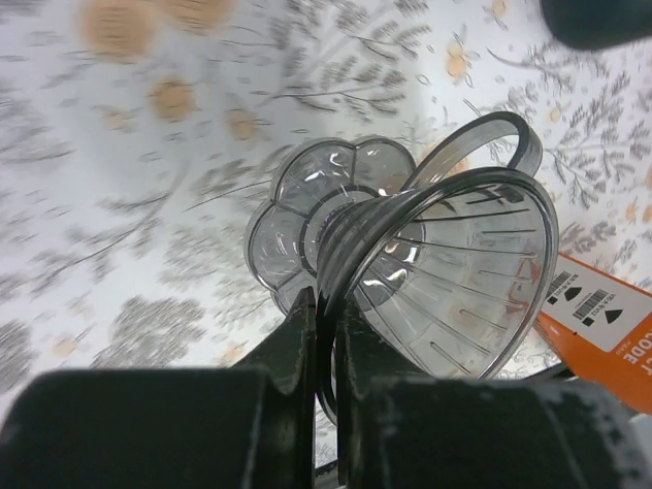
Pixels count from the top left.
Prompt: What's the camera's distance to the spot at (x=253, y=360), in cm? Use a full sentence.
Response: In this image, the depth of the spot at (x=253, y=360) is roughly 8.4 cm.

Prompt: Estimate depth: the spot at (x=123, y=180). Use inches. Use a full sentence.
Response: Along the camera's viewing axis, the spot at (x=123, y=180) is 8.5 in out.

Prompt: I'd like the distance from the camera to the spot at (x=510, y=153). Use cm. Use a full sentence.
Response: In camera coordinates, the spot at (x=510, y=153) has a depth of 28.9 cm.

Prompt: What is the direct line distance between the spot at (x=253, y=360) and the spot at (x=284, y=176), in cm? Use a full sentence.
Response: The segment joining the spot at (x=253, y=360) and the spot at (x=284, y=176) has a length of 16.5 cm.

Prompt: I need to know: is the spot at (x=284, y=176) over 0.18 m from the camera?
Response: Yes

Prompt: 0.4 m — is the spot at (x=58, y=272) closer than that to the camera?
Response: Yes

